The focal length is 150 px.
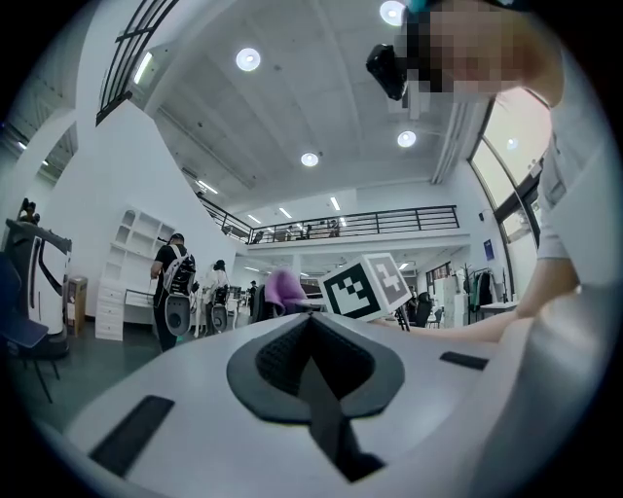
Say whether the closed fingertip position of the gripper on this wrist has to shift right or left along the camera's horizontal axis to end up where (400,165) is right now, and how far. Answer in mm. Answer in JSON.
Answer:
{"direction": "right", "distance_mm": 2894}

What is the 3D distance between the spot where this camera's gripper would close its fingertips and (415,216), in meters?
4.730

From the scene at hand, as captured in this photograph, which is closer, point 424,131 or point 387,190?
point 424,131

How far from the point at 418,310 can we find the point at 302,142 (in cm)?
512.5

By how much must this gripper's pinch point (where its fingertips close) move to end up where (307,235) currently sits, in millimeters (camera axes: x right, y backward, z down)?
(-78, -4754, -373)

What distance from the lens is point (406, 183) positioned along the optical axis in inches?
154.57

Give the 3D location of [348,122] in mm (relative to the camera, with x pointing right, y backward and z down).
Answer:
(1108, -3306, -3446)

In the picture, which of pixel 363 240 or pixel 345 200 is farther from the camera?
pixel 345 200

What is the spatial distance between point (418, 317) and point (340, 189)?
414.7 centimetres

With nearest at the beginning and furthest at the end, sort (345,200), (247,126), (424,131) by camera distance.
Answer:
(424,131), (247,126), (345,200)

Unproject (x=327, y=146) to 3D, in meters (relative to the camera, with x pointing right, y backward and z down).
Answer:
(0.581, -4.113, -3.140)

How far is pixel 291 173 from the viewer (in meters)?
5.320

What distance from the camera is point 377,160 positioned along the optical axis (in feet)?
13.834

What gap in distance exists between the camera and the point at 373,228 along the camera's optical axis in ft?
13.474

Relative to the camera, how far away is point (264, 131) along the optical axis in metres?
3.733

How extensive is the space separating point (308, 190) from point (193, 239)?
3.920 metres

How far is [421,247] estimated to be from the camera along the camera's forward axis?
3126 millimetres

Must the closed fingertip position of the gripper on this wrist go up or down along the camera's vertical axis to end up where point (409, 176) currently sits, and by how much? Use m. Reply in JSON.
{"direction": "up", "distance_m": 2.180}

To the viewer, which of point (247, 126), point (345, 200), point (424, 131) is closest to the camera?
point (424, 131)

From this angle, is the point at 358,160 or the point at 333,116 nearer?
the point at 333,116

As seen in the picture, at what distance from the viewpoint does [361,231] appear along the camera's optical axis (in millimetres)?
4285

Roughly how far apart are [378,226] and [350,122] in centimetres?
306.6

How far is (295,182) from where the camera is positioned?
17.200ft

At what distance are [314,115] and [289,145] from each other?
50.76 inches

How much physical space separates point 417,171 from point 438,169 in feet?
2.382

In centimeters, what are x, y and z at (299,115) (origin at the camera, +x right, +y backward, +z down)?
(-27.1, -326.1, -360.1)

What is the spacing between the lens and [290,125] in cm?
357.7
